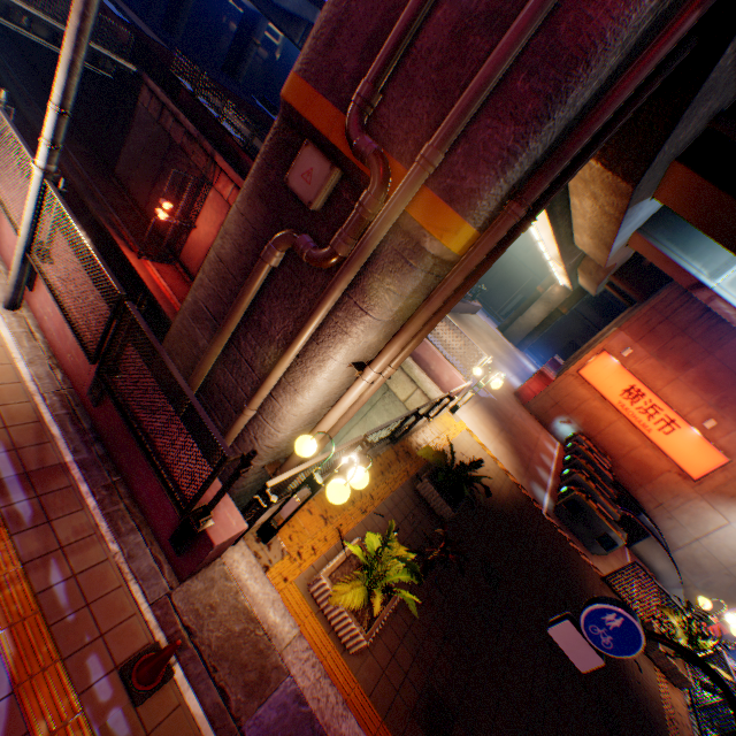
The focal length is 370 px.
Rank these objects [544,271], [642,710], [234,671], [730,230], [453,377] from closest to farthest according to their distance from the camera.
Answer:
[234,671]
[730,230]
[642,710]
[453,377]
[544,271]

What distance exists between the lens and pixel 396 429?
9102 millimetres

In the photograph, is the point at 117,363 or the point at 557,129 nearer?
the point at 557,129

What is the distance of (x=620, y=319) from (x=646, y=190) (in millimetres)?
17687

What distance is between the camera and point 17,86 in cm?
2364

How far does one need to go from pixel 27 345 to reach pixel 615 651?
839cm

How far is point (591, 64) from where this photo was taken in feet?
10.7

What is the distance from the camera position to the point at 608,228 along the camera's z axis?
8.57 metres

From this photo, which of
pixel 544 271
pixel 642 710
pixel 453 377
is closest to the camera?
pixel 642 710

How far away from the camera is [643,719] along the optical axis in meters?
7.78

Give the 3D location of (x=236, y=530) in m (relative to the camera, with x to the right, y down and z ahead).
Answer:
(-1.55, 1.92, 4.33)

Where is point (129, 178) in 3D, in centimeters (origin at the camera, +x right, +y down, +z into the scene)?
(-1439, -1141, 2219)

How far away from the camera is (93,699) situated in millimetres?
3430

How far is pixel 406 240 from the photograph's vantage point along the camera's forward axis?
13.8 feet

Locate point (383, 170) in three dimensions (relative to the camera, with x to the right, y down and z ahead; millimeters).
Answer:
(165, -2102, 3922)

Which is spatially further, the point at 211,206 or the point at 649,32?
the point at 211,206

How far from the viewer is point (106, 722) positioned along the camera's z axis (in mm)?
3379

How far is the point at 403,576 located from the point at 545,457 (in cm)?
1315

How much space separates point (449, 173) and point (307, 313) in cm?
240

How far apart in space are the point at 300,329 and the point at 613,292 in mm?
27148

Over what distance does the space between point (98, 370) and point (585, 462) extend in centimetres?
1657

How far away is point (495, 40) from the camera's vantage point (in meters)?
3.47

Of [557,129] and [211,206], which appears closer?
[557,129]
